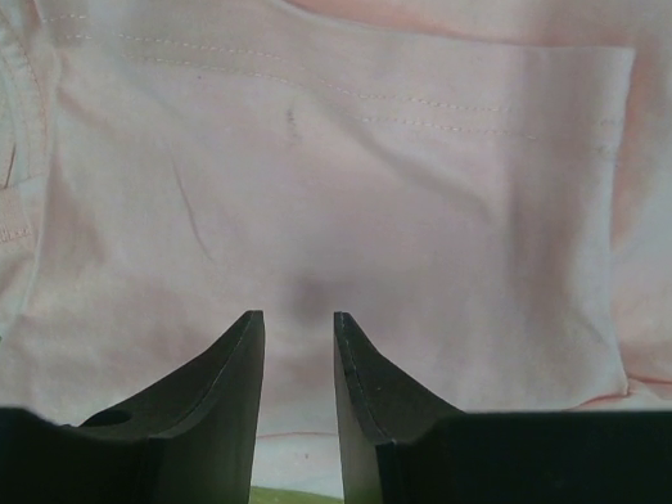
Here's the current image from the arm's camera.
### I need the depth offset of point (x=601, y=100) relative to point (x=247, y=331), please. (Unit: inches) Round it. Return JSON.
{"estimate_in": 1}

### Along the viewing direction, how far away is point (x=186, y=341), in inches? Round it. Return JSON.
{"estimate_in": 8}

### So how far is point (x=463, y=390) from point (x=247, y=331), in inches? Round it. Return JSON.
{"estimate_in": 4}

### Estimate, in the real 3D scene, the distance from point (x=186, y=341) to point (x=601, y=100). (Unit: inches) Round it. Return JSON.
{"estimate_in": 7}

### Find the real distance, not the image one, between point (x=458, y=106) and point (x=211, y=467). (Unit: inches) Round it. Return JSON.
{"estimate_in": 5}

